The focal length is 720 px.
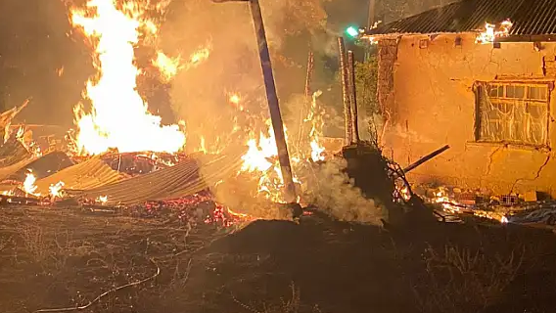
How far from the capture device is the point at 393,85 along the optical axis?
52.0 ft

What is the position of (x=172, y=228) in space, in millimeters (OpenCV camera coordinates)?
(-1707, 1164, 11679)

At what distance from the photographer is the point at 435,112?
1529 cm

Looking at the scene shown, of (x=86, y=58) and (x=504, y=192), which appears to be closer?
(x=504, y=192)

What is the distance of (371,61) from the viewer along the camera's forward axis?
2246 cm

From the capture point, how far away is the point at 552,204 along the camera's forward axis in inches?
523

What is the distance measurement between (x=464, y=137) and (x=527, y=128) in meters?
1.17

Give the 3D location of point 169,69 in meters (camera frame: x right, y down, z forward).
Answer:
(-3.46, -2.78, 22.89)

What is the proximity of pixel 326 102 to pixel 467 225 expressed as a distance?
46.7 ft

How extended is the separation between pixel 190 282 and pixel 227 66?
15.4 metres

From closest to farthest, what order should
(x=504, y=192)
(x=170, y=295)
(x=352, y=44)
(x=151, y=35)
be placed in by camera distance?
(x=170, y=295) → (x=504, y=192) → (x=151, y=35) → (x=352, y=44)

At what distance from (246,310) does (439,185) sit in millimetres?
8483

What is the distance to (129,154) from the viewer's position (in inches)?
627

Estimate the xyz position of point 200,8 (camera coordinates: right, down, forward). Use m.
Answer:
(-2.48, -4.74, 22.82)

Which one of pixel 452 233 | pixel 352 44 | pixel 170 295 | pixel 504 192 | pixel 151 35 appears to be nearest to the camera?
pixel 170 295

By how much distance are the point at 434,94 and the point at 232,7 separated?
33.1 ft

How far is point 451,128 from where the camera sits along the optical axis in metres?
15.2

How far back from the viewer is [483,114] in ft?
49.1

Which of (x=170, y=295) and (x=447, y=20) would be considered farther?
(x=447, y=20)

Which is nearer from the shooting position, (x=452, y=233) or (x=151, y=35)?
(x=452, y=233)

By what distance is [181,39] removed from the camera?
75.0ft

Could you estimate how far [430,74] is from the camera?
15.2m

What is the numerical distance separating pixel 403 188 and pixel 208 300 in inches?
219
